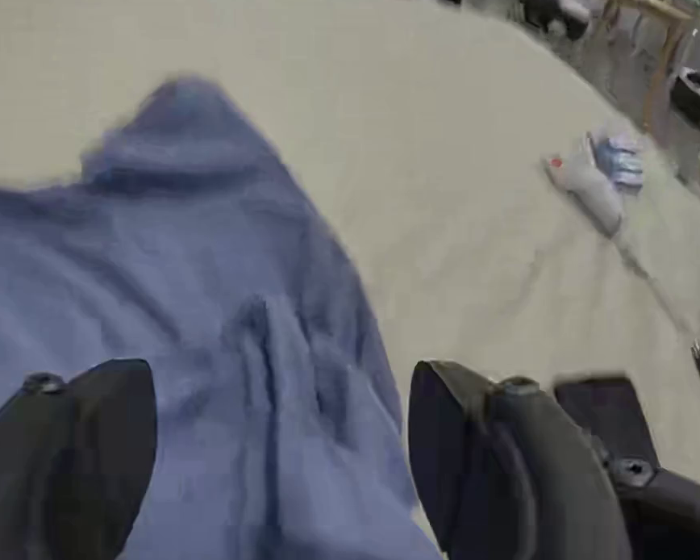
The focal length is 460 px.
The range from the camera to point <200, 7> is sixty-five centimetres.
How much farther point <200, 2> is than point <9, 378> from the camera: forty-five centimetres.
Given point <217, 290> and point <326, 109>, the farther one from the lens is point <326, 109>.
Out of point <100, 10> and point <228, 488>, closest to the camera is point <228, 488>.
